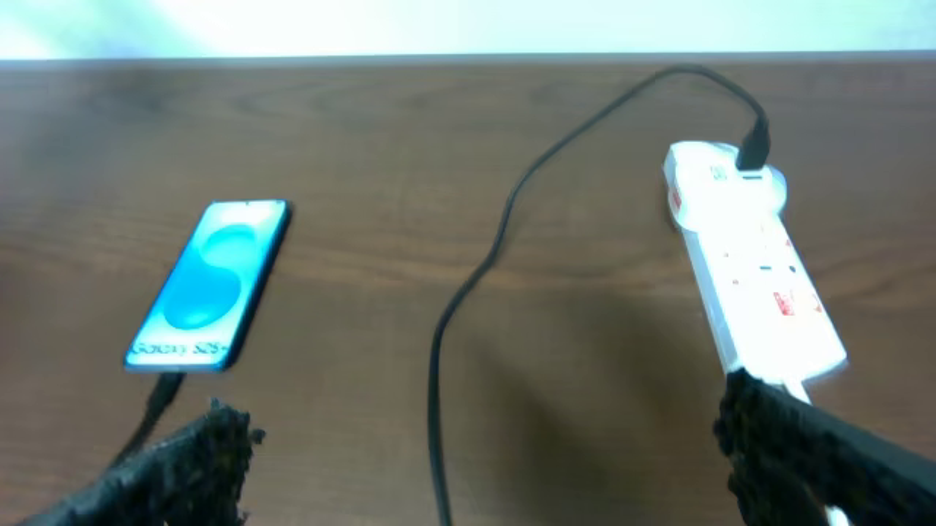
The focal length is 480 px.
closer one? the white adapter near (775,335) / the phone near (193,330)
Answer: white adapter
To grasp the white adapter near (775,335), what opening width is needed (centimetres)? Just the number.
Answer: 6.6
